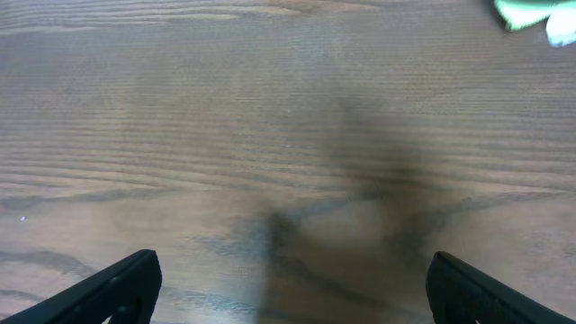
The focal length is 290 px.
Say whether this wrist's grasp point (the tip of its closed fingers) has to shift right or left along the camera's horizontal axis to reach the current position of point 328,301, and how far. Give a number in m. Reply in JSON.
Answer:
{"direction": "right", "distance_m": 0.023}

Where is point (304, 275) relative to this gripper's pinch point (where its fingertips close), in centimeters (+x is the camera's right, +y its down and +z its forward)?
(1.0, 3.5, 8.2)

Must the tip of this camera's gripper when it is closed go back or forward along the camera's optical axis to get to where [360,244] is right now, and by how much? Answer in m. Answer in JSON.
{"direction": "forward", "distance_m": 0.085}

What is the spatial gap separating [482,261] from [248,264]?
0.14 meters

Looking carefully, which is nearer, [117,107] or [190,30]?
[117,107]

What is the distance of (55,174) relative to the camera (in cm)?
23.3

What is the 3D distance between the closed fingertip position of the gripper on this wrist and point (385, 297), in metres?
0.10

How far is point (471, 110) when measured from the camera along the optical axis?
0.689ft

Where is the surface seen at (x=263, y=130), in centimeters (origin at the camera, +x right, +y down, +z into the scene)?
(-2.1, -2.4, 22.5)

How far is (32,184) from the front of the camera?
0.762 feet

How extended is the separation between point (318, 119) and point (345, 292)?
4.80 inches

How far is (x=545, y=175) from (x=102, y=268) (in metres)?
0.30

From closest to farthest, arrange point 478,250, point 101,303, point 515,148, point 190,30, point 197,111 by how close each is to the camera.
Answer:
point 101,303 → point 478,250 → point 515,148 → point 197,111 → point 190,30

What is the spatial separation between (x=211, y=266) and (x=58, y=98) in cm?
22.4

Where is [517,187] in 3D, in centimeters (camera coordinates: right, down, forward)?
(14.3, 1.6, 18.3)

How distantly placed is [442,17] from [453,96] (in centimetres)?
8.6

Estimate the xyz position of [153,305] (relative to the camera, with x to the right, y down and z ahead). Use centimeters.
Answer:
(-4.5, 4.7, 9.4)

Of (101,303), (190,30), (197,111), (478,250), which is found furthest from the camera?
(190,30)

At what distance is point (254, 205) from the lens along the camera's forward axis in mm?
200

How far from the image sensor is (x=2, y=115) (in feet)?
0.89

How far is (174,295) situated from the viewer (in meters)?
0.18

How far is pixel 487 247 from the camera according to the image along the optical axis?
0.17 m

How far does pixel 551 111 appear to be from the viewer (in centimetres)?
20.2

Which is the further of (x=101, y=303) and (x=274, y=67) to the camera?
(x=274, y=67)

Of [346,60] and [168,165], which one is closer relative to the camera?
[168,165]

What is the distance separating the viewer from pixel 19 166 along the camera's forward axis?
0.24 meters
